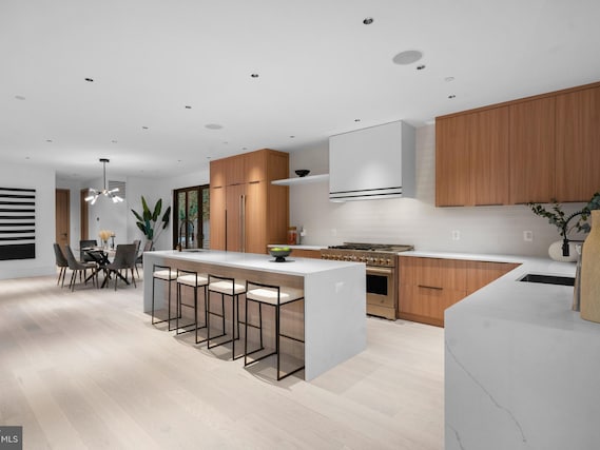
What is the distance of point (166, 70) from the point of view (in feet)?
9.77

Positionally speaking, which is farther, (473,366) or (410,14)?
(410,14)

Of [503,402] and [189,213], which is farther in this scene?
[189,213]

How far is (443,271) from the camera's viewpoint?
405cm

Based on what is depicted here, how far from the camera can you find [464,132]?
4.18 m

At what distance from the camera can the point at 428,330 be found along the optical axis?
13.4ft

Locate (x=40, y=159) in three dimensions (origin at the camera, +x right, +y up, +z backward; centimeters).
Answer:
(-551, 139, -704)

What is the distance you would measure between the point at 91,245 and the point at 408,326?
7795mm

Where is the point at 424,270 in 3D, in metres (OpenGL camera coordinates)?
(1.50, -0.55, -4.20)

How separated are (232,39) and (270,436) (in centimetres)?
270

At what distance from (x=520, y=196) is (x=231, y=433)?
3.65 metres

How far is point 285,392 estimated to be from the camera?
2566 mm

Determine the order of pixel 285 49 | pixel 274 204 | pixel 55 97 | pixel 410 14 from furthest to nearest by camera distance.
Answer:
pixel 274 204 → pixel 55 97 → pixel 285 49 → pixel 410 14

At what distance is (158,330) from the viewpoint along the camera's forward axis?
157 inches

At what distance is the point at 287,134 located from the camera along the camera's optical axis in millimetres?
5164

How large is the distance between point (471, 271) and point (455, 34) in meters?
2.43

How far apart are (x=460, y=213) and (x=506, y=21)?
2554mm

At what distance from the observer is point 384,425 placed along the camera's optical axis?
2167mm

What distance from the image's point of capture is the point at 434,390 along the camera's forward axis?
2640 millimetres

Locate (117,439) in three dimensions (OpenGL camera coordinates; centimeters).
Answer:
(-107, -126, -196)

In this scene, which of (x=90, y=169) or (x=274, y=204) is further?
(x=90, y=169)

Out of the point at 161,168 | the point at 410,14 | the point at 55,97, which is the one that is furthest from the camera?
the point at 161,168

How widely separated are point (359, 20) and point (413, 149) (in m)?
2.83
